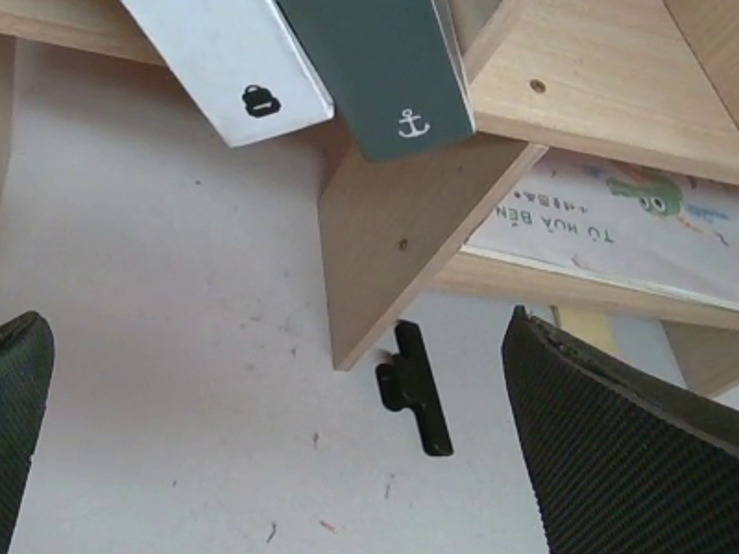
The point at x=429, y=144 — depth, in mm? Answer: 257 mm.
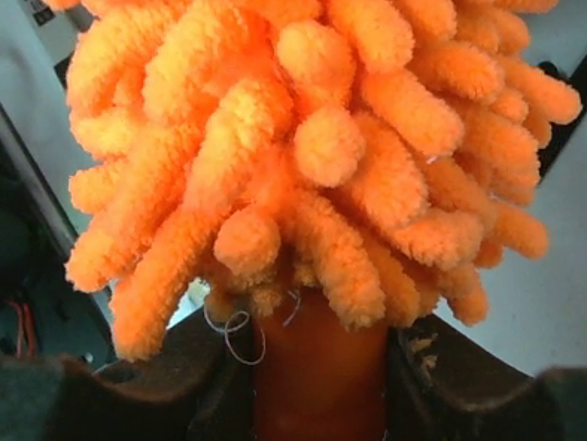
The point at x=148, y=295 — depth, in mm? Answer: 84 mm.
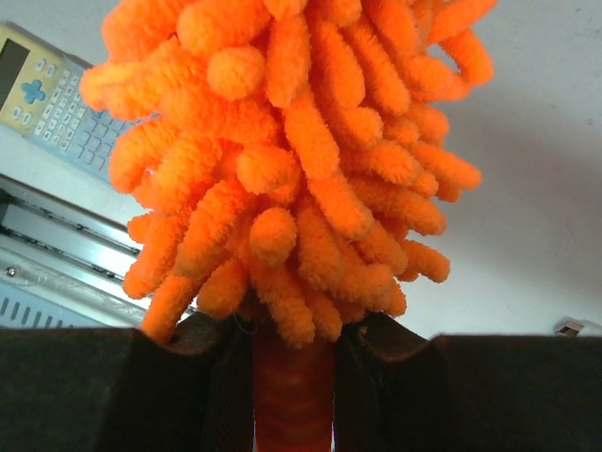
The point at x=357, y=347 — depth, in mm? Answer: 69 mm.
